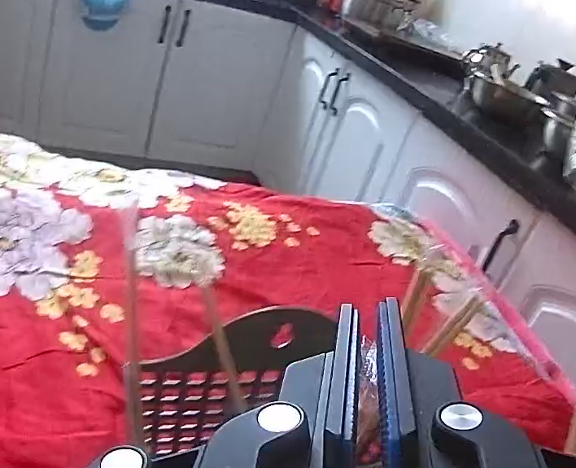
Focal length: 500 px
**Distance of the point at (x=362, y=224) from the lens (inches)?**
27.5 in from the camera.

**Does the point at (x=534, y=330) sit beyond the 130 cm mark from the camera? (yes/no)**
No.

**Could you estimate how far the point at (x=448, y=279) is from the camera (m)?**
Estimated at 0.661 m.

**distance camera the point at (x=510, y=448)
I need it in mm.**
Depth: 67 mm.

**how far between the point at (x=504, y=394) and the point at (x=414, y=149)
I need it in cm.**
I get 63.6 cm.

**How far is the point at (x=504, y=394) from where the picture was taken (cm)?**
Close to 46.5 cm.

